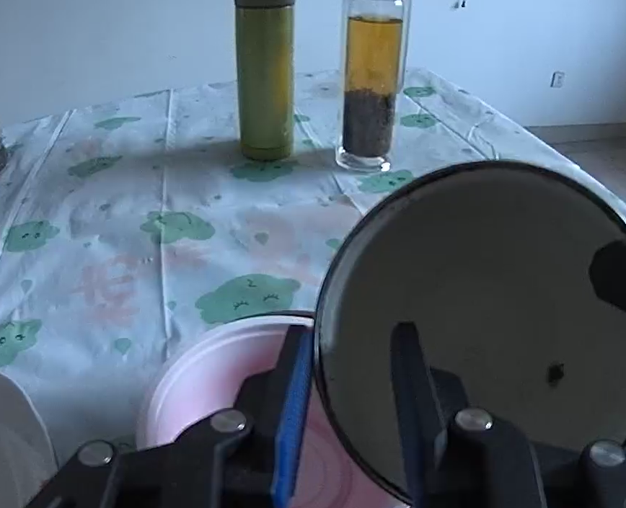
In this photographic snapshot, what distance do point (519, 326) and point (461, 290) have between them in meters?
0.023

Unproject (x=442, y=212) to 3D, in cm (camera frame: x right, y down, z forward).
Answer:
(4.0, -1.3, 13.1)

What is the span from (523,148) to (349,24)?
276 millimetres

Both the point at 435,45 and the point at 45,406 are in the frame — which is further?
the point at 435,45

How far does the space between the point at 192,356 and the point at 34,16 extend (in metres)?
1.781

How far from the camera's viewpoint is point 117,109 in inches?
23.08

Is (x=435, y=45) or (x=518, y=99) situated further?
(x=518, y=99)

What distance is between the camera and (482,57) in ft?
6.285

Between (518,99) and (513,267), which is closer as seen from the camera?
(513,267)

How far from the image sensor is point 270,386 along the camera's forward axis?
96 millimetres

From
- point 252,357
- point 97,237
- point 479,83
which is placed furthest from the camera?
point 479,83

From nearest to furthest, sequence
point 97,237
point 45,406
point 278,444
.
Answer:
point 278,444 → point 45,406 → point 97,237

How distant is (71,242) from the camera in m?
0.353

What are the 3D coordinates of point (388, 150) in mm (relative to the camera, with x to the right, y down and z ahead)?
(78, -109, 448)

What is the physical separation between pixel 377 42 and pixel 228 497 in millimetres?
390

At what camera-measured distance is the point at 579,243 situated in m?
0.119

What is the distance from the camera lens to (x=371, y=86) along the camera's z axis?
39.7cm

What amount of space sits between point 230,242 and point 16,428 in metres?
0.219

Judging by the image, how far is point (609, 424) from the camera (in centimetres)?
10.6

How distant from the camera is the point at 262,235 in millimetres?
362

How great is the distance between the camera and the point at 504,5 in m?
1.756

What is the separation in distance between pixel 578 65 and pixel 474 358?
8.771 feet

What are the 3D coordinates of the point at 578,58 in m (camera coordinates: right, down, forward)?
(1.512, -1.116, 2.019)
